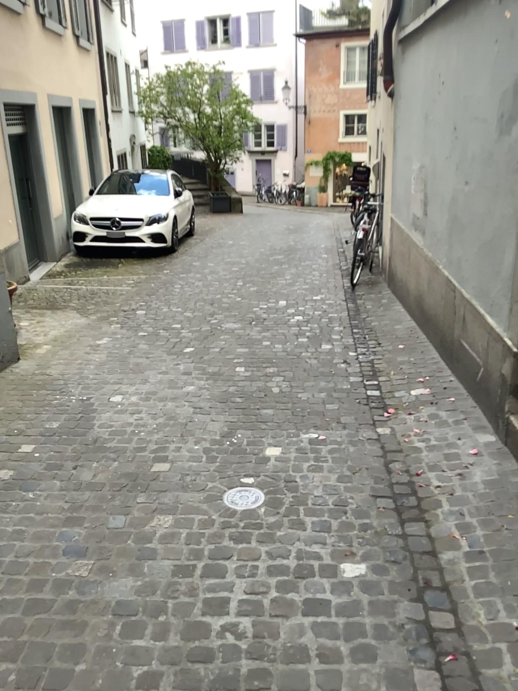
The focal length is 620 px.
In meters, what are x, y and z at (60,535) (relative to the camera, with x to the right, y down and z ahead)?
(-0.83, 0.80, 2.62)

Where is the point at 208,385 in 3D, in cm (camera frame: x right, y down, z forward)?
(-35, 27, 429)

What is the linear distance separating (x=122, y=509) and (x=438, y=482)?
1.47 meters

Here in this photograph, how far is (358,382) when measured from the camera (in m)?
4.27

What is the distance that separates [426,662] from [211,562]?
0.87 meters

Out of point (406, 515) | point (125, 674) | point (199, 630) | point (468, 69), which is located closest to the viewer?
point (125, 674)

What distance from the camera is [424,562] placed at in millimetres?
2427

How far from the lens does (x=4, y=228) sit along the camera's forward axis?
4.70 m

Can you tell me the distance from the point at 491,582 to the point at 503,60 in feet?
8.02

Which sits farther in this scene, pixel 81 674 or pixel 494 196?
pixel 494 196

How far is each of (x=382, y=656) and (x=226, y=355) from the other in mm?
3080

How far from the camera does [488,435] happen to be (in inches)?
132

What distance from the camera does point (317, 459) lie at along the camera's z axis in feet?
10.7

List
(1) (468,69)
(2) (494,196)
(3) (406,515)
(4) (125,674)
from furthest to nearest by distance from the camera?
(1) (468,69) → (2) (494,196) → (3) (406,515) → (4) (125,674)

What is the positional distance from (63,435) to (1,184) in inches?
86.0

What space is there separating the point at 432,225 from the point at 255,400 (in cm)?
199

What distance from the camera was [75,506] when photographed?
285 cm

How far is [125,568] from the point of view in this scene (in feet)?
7.91

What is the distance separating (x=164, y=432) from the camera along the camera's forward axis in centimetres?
360

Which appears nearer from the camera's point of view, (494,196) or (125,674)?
(125,674)

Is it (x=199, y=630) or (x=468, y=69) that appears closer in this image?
(x=199, y=630)

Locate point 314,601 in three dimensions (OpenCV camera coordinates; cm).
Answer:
(20, 90, 222)

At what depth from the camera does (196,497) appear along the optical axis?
292 cm
